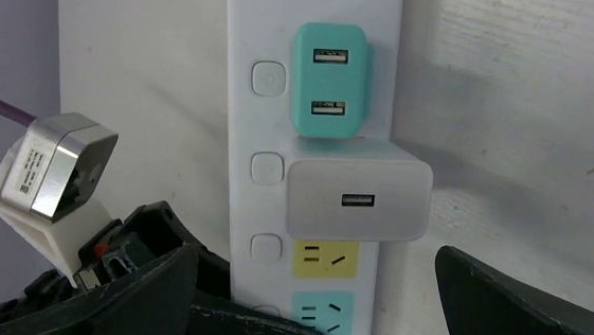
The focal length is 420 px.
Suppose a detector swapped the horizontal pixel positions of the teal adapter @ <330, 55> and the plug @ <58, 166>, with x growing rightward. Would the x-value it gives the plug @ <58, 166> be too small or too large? too large
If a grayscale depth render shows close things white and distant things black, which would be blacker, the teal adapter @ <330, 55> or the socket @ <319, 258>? the socket
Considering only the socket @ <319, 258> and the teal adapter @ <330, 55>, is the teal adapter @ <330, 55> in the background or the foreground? the foreground
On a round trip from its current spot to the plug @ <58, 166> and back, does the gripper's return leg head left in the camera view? no
